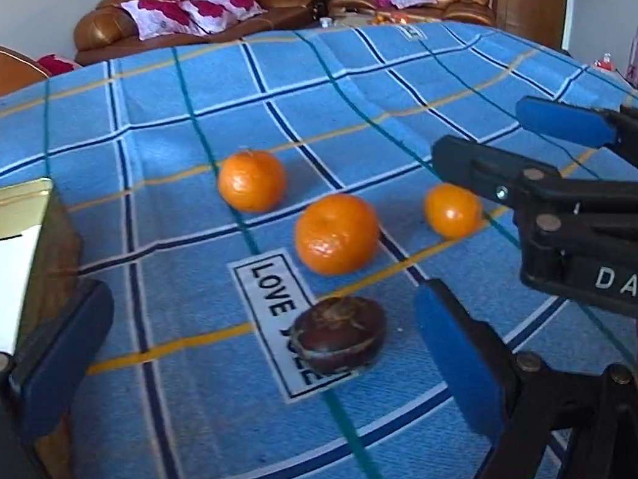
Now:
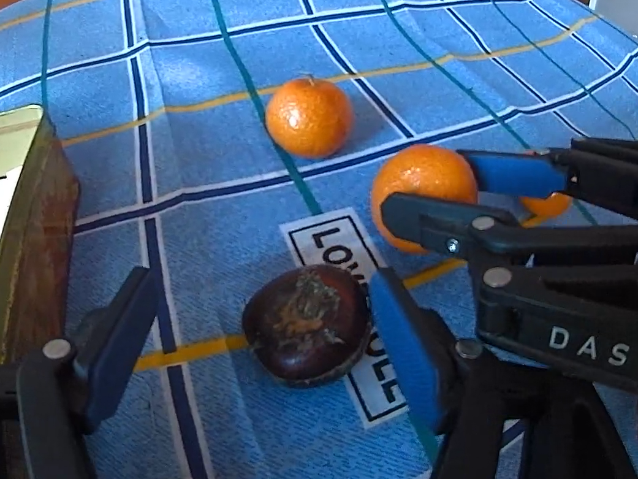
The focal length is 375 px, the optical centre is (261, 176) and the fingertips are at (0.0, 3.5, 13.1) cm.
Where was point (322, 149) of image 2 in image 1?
[261, 205]
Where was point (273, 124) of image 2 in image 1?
[223, 188]
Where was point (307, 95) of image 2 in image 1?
[246, 164]
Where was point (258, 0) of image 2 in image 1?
[219, 84]
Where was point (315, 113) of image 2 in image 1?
[252, 178]
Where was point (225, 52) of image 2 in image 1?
[193, 132]
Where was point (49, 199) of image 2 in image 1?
[59, 251]
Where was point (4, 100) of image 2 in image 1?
[14, 174]
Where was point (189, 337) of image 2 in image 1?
[158, 341]
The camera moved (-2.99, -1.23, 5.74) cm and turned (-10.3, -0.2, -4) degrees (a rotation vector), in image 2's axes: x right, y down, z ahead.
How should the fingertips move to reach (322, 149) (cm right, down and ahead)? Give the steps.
Same point in image 1: (261, 205)
Lens distortion: small
Corrected for the turn = (261, 205) rotated by (10.3, 0.2, 4) degrees = (263, 137)
Shift in x = 263 - 322 = -59 px
Pixels from centre = 263 - 261 = 2 px
Depth = (focal length × move right - pixels from centre × move ahead) / shift = (375 × (-2.99) - 2 × 5.74) / (-59) = (-1121.25 - 11.48) / (-59) = -1132.73 / (-59) = 19.2 cm
Right of the camera = (x - centre x) × depth / focal length = (322 - 261) × 19.2 / 375 = 3.1 cm
Down from the camera = (y - centre y) × depth / focal length = (149 - 176) × 19.2 / 375 = -1.4 cm
From the fingertips = (right, down, depth) - fingertips = (3.1, -1.4, 19.2) - (0.0, 3.5, 13.1) = (3.1, -4.9, 6.1) cm
Would closing now pinch that exact spot? no
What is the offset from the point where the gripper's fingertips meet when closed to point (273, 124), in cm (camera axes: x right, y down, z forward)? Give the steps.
Same point in image 1: (223, 188)
Lens distortion: small
Corrected for the turn = (223, 188) rotated by (10.3, 0.2, 4) degrees = (226, 118)
Shift in x = 226 - 273 = -47 px
Pixels from centre = 226 - 261 = -35 px
Depth = (focal length × move right - pixels from centre × move ahead) / shift = (375 × (-2.99) - (-35) × 5.74) / (-47) = (-1121.25 - (-200.9)) / (-47) = -920.35 / (-47) = 19.6 cm
Right of the camera = (x - centre x) × depth / focal length = (273 - 261) × 19.6 / 375 = 0.6 cm
Down from the camera = (y - centre y) × depth / focal length = (124 - 176) × 19.6 / 375 = -2.7 cm
From the fingertips = (right, down, depth) - fingertips = (0.6, -2.7, 19.6) - (0.0, 3.5, 13.1) = (0.6, -6.2, 6.5) cm
Would closing now pinch that exact spot? no
